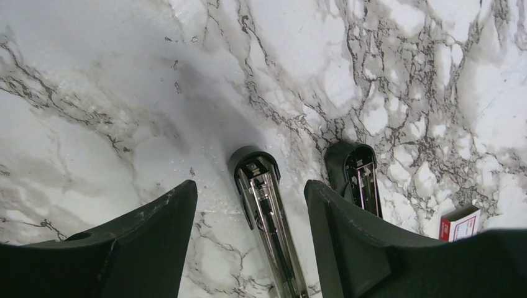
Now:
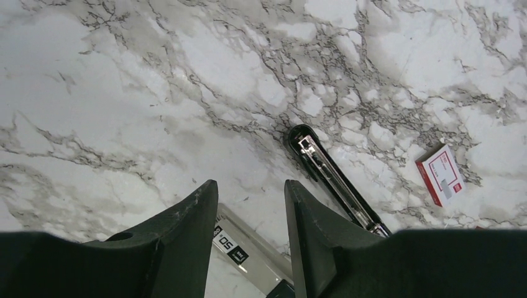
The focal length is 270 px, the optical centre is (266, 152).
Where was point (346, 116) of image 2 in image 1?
[403, 146]
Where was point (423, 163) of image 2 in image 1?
[451, 223]
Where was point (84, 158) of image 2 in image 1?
[18, 84]
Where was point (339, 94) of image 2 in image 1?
[409, 118]
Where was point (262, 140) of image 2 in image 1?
[301, 145]
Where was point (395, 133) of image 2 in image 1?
[439, 182]
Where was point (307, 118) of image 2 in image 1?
[364, 134]
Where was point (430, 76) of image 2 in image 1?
[499, 131]
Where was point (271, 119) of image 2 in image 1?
[324, 121]
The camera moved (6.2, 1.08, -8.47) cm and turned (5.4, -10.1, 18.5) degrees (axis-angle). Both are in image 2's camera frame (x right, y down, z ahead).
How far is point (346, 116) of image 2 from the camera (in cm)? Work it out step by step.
Same point in image 1: (403, 146)
Lens distortion: small
Without the rotation = (403, 146) rotated by (-5.4, 10.1, -18.5) degrees = (461, 116)
Shift in x = 461 − 346 = 115 px
Pixels from centre = 461 − 266 = 195 px
Depth = (focal length × move right − pixels from centre × move ahead) ÷ shift = (270 × 6.2 − 195 × (-8.47)) ÷ 115 = (1674 − (-1651.65)) ÷ 115 = 3325.65 ÷ 115 = 28.9 cm
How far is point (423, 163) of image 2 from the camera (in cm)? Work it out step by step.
Same point in image 1: (451, 223)
Lens distortion: small
Without the rotation = (451, 223) rotated by (-5.4, 10.1, -18.5) degrees = (557, 181)
Shift in x = 557 − 423 = 134 px
Pixels from centre = 557 − 266 = 291 px
Depth = (focal length × move right − pixels from centre × move ahead) ÷ shift = (270 × 6.2 − 291 × (-8.47)) ÷ 134 = (1674 − (-2464.77)) ÷ 134 = 4138.77 ÷ 134 = 30.9 cm
